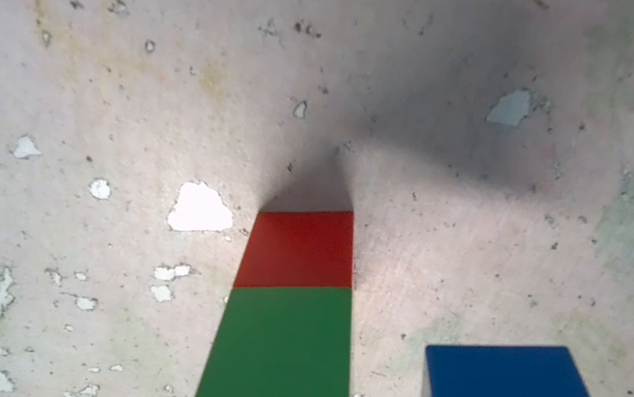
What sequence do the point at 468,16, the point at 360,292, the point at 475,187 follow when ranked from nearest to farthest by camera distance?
the point at 468,16 < the point at 475,187 < the point at 360,292

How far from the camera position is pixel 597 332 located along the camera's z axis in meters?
0.172

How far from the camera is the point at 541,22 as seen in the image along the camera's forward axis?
0.421 ft

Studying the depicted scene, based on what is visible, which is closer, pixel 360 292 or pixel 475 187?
pixel 475 187

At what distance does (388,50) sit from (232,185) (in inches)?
2.40

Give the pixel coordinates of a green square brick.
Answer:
[278, 349]

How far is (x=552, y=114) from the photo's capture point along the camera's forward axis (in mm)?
138

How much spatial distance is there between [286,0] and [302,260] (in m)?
0.064

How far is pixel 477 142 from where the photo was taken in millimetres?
144

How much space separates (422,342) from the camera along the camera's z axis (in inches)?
7.04

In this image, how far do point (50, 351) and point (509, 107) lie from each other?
19.1 centimetres

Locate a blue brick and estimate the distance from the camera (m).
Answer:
(509,393), 0.086 m

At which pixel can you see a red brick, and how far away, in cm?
[297,250], 13.8 cm

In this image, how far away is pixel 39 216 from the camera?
0.543ft

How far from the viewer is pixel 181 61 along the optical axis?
14.0 cm

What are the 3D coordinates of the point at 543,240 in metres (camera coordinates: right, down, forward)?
(0.077, 0.014, 0.156)

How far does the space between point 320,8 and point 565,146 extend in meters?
0.080

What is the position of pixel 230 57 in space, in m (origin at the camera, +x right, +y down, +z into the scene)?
(-0.023, -0.035, 0.139)

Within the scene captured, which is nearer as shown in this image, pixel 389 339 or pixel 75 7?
pixel 75 7

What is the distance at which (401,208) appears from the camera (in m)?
0.155
